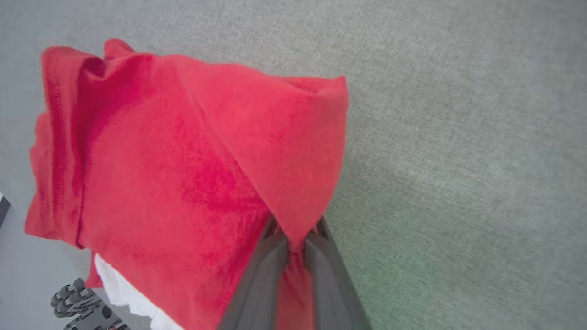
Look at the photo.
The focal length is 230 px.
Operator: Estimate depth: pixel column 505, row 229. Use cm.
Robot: 11.1 centimetres
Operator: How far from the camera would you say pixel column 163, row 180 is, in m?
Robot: 0.136 metres
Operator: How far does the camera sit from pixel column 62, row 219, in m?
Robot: 0.152 metres
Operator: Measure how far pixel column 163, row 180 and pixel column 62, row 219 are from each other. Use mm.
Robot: 90 millimetres
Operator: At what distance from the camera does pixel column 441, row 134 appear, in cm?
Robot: 12.3 centimetres
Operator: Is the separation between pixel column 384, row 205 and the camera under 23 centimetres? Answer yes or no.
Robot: yes
